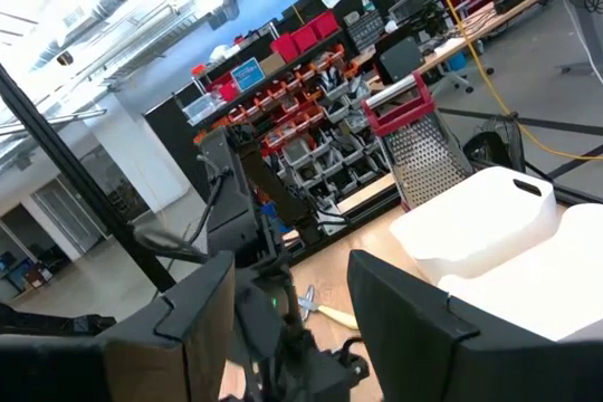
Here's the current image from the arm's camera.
Measured across, the white bin at (485, 221) comes to 20.0 centimetres.
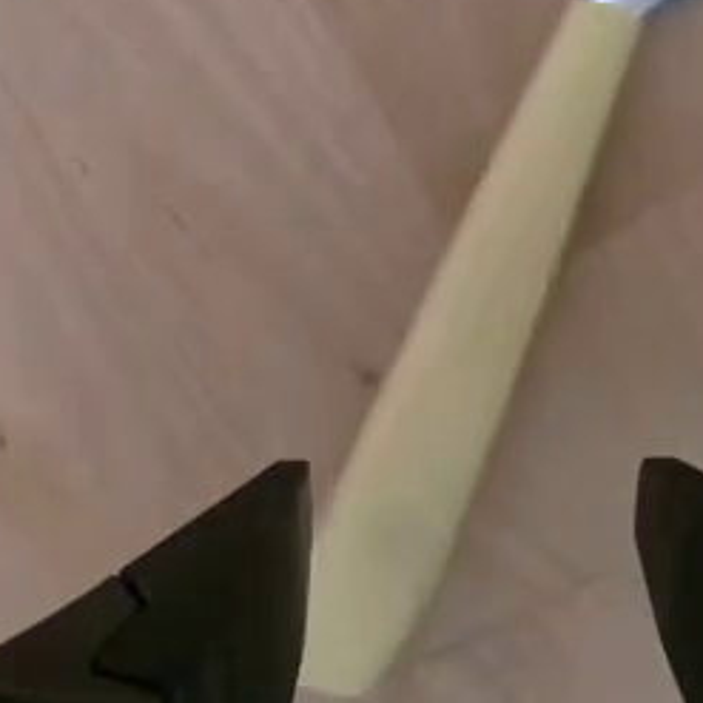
Measured across, the pale yellow handle at (445, 394) comes to 1.7 centimetres.
